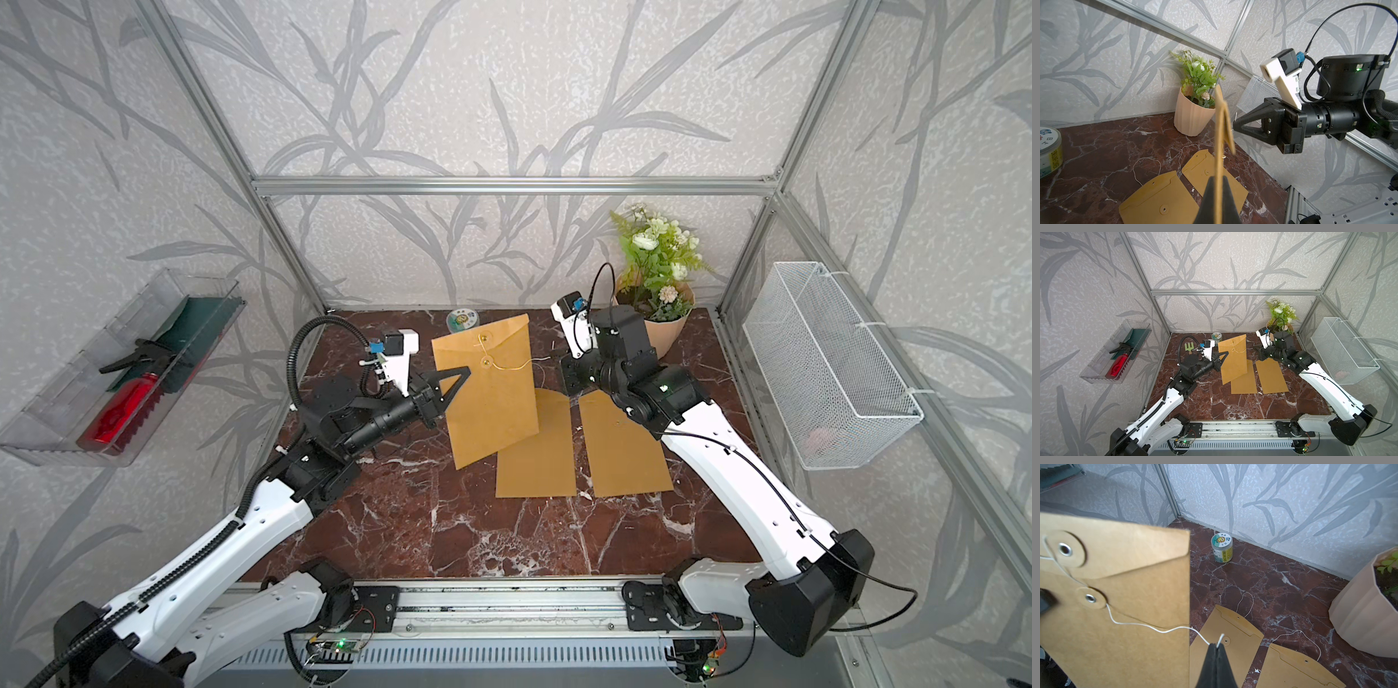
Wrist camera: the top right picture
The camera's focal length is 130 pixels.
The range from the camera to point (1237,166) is 61.8 cm.
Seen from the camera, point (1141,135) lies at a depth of 51.1 cm.
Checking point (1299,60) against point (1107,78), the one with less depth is point (1299,60).
